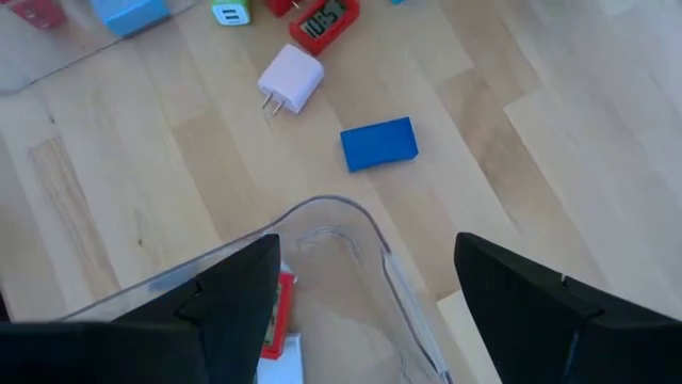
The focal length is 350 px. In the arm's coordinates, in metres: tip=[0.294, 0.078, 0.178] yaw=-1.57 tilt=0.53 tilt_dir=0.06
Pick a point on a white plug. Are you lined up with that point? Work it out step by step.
White plug: pixel (292, 76)
Going straight down, the gripper lands at: (359, 249)
Error right in the image ≈ -0.057 m
Error up in the image ≈ 0.148 m
Image right, in the arm's axes = (cos(yaw), sin(yaw)) = (cos(-1.57), sin(-1.57)) = (0.001, -1.000)
Image up, in the arm's axes = (-sin(yaw), cos(yaw)) = (1.000, 0.001)
Move = error right × image right + error up × image up = -0.057 × (0.001, -1.000) + 0.148 × (1.000, 0.001) = (0.148, 0.057) m
Target = tip + move = (0.294, 0.078) + (0.148, 0.057) = (0.442, 0.135) m
Distance to move = √(0.148² + 0.057²) = 0.159 m
Lined up (within 0.02 m)? 0.159 ≥ 0.02, so no
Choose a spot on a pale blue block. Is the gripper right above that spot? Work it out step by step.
Pale blue block: pixel (126, 16)
Going straight down, the gripper lands at: (359, 249)
Error right in the image ≈ -0.210 m
Error up in the image ≈ 0.207 m
Image right, in the arm's axes = (cos(yaw), sin(yaw)) = (cos(-1.57), sin(-1.57)) = (0.001, -1.000)
Image up, in the arm's axes = (-sin(yaw), cos(yaw)) = (1.000, 0.001)
Move = error right × image right + error up × image up = -0.210 × (0.001, -1.000) + 0.207 × (1.000, 0.001) = (0.207, 0.210) m
Target = tip + move = (0.294, 0.078) + (0.207, 0.210) = (0.501, 0.288) m
Distance to move = √(0.207² + 0.210²) = 0.295 m
Lined up (within 0.02 m)? 0.295 ≥ 0.02, so no
